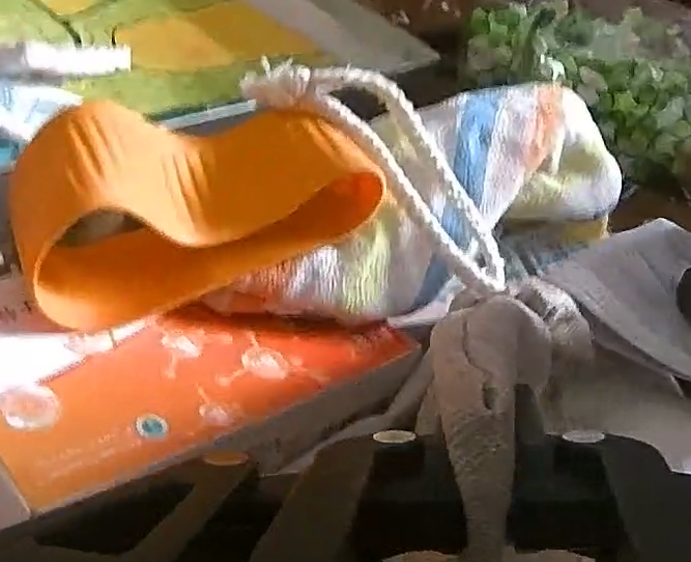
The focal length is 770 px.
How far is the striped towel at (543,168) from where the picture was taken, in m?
approximately 0.260 metres

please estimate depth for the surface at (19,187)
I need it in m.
approximately 0.182 metres

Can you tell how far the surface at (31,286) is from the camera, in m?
approximately 0.174 metres

